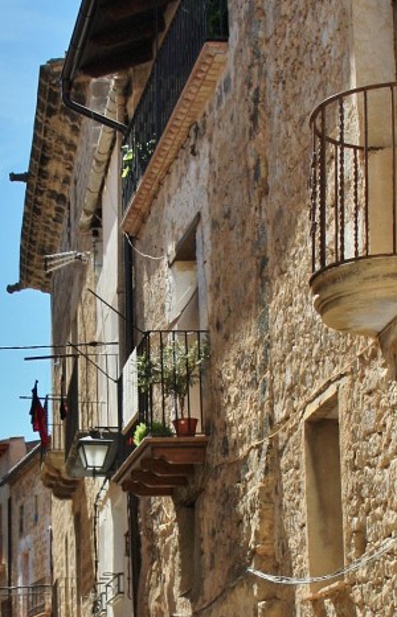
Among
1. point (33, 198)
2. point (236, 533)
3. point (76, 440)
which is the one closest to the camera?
point (236, 533)

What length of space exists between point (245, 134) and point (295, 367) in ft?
7.46

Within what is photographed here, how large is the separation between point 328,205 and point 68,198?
15751 millimetres

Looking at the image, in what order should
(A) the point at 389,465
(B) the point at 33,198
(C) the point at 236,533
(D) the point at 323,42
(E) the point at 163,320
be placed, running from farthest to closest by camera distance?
(B) the point at 33,198 > (E) the point at 163,320 > (C) the point at 236,533 > (D) the point at 323,42 > (A) the point at 389,465

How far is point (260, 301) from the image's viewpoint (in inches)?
401

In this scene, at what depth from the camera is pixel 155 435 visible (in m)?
12.3

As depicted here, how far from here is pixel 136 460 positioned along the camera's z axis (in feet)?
40.0

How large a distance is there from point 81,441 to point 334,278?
30.6ft

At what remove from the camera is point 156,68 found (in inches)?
558

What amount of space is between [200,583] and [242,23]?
457 centimetres

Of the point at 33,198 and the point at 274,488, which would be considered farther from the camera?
the point at 33,198

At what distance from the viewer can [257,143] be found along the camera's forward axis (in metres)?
10.3

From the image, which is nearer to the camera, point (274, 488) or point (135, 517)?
point (274, 488)

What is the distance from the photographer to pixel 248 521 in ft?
33.6

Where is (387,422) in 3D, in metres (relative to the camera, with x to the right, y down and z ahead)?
(0.94, 0.57, 7.32)

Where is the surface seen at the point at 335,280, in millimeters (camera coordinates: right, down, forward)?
(652, -130, 7003)

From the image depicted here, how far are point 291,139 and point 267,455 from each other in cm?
212

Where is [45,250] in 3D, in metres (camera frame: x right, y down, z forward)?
(-2.78, -1.06, 26.39)

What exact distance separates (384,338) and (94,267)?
13226 millimetres

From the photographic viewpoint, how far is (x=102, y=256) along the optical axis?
1968 cm

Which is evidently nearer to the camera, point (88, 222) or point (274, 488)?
point (274, 488)

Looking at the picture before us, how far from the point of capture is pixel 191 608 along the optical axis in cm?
1243

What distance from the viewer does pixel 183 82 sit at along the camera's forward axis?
12.7m
